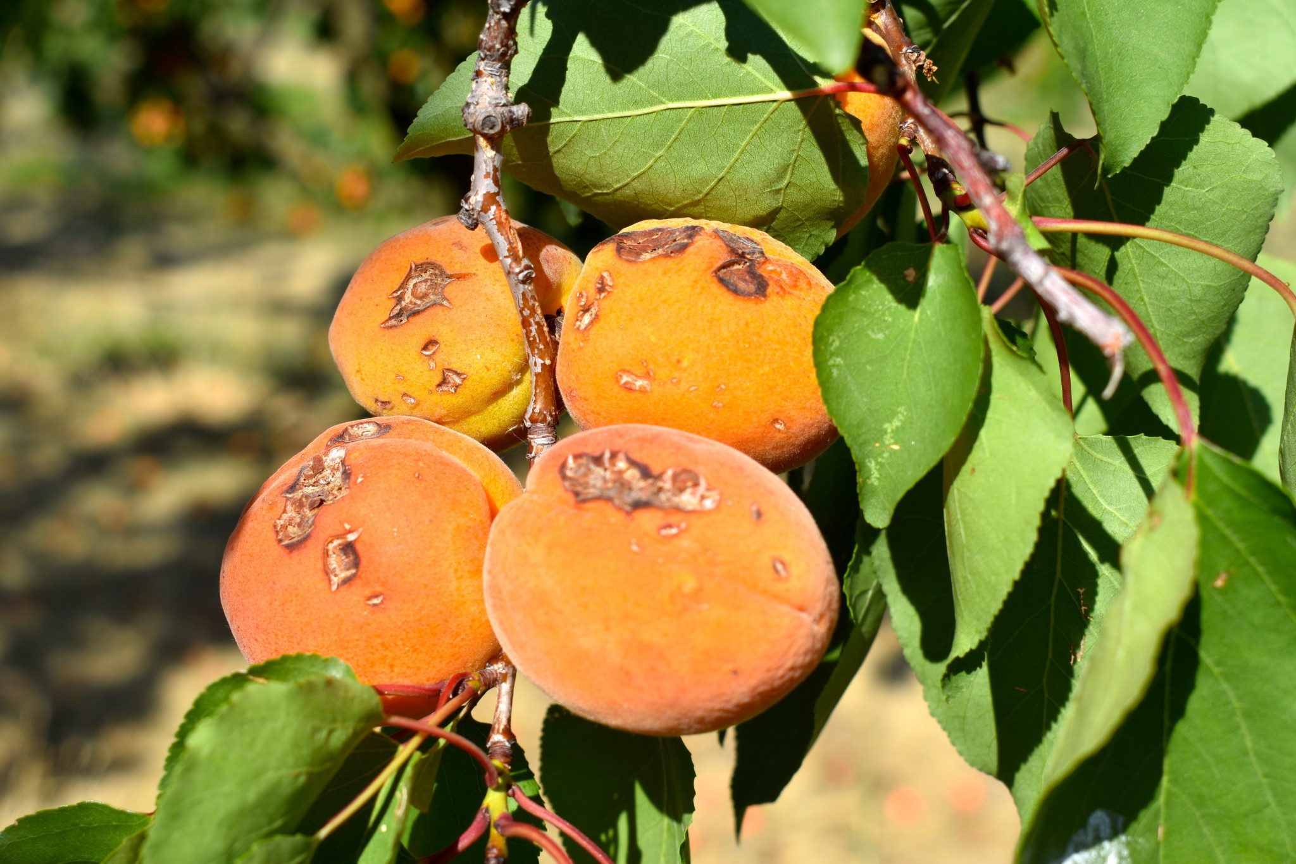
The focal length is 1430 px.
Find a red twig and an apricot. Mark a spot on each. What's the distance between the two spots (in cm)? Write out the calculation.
Red twig: pixel (1147, 346), depth ~ 18.6 cm
Apricot: pixel (660, 580), depth ~ 18.7 cm
Difference across the image ~ 7.0 cm
Depth difference = 18.7 - 18.6 = 0.1 cm
Total distance = sqrt(difference across the image**2 + depth difference**2) = sqrt(7.0**2 + 0.1**2) = 7.0 cm
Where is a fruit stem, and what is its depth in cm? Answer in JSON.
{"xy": [398, 758], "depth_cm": 20.1}
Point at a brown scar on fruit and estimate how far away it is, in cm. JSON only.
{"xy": [635, 483], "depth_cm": 19.4}
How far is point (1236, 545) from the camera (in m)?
0.190
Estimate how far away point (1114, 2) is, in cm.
20.7
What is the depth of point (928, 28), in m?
0.244
